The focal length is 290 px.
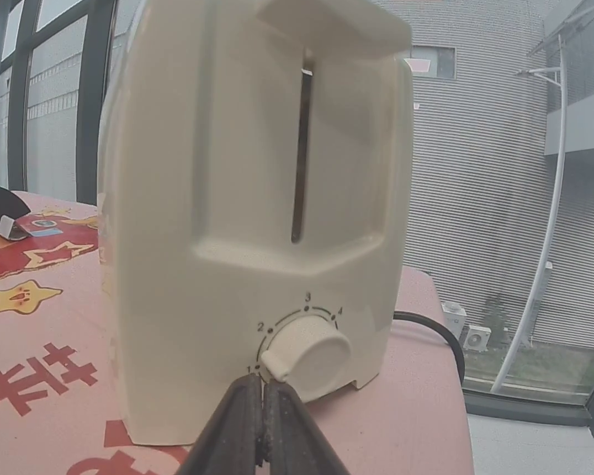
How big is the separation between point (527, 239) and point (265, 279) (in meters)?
1.121

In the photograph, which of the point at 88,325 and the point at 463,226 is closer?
the point at 88,325

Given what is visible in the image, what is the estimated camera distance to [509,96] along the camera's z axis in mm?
797

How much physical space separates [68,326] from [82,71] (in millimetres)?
1942

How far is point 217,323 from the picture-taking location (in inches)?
3.46

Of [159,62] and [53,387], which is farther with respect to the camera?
[53,387]

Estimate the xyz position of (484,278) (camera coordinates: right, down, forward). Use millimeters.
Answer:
(679, 148, 940)

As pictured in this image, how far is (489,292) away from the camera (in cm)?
94.3

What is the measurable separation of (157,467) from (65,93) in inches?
96.89

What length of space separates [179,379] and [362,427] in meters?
0.087

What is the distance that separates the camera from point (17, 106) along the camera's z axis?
70.10 inches

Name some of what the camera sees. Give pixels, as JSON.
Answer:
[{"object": "toaster", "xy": [221, 197]}]

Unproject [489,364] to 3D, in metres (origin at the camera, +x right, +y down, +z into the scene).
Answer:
(0.802, 0.519, 1.012)

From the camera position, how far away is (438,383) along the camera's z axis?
5.93 inches

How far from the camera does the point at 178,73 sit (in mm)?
70

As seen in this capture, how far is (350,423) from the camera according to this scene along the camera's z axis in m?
0.120

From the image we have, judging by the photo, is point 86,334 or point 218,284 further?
point 86,334

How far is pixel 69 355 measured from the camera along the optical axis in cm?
12.6
